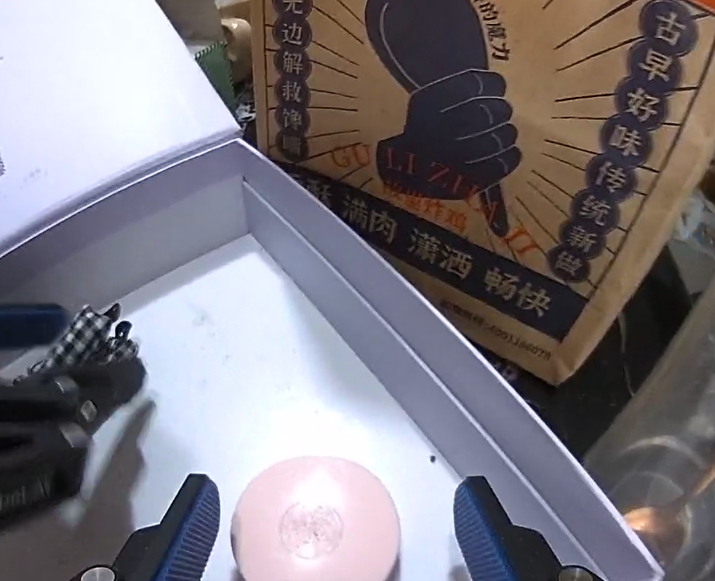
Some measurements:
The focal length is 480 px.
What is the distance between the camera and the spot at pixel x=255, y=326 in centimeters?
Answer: 19.7 centimetres
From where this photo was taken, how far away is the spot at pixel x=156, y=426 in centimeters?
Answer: 16.5 centimetres
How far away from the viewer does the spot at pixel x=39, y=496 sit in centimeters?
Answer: 8.1 centimetres
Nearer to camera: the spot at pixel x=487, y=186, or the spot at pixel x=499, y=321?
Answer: the spot at pixel x=487, y=186
